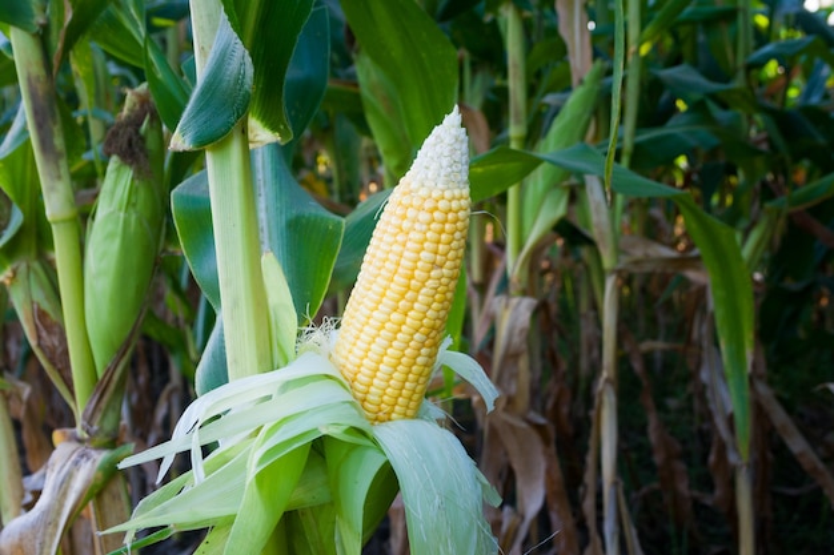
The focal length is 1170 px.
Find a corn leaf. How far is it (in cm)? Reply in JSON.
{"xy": [716, 265], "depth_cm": 107.1}
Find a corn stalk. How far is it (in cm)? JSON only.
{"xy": [55, 202], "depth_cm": 84.3}
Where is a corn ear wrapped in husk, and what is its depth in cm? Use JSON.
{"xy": [124, 229], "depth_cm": 85.3}
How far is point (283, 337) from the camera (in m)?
0.693
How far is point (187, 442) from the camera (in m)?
0.650
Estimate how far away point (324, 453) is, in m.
0.685
